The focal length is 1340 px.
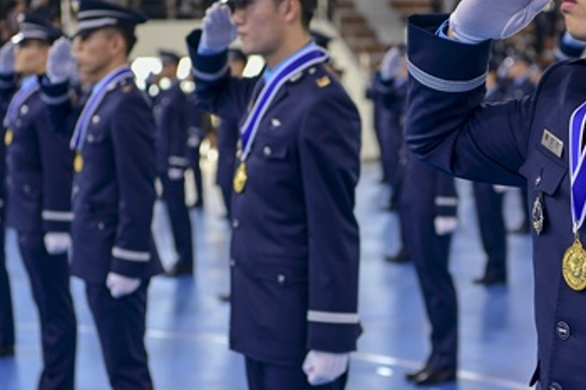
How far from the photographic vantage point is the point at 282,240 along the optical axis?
369 cm

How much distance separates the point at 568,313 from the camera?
6.54 feet

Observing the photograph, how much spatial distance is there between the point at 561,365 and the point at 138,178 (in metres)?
3.01

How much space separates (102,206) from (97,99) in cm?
40

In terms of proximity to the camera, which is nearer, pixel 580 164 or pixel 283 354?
pixel 580 164

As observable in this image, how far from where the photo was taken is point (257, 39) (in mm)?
3834

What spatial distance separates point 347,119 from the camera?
3.68m

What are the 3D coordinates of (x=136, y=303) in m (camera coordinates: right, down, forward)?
(-0.56, 0.39, 4.82)

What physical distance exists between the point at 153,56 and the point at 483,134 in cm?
2008

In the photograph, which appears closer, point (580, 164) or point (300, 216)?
point (580, 164)

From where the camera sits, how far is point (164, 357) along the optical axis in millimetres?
7356

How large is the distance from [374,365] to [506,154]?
4786mm

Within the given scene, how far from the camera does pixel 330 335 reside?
358cm

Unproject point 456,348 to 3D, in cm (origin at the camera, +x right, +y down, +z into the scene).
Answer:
(81, 76, 661)

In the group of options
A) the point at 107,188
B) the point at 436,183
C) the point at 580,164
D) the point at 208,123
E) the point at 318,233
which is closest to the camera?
the point at 580,164

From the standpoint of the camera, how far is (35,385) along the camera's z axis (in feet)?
22.4

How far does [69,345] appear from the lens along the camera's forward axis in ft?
20.3

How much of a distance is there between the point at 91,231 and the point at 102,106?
0.47 meters

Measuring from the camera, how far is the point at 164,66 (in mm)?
13017

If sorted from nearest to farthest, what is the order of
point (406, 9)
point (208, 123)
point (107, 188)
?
point (107, 188) → point (208, 123) → point (406, 9)

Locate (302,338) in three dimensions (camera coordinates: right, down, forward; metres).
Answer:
(0.03, 0.39, 3.68)

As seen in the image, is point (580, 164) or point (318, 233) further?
point (318, 233)

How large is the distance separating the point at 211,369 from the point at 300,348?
3387 mm
